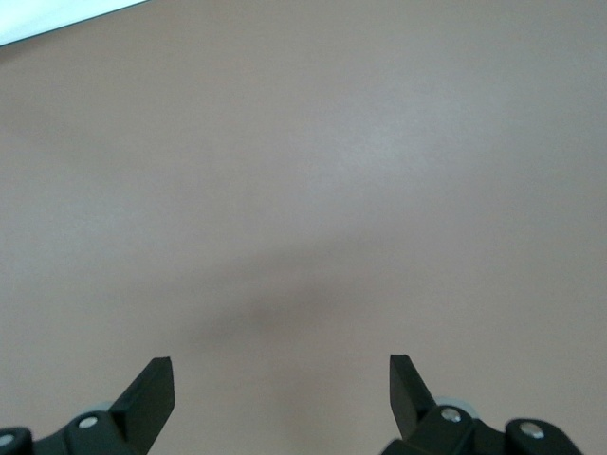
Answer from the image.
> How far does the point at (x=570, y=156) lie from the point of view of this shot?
21.8 inches
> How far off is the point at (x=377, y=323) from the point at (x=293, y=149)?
12.5 inches
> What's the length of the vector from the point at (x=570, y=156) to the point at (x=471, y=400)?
16.4 inches
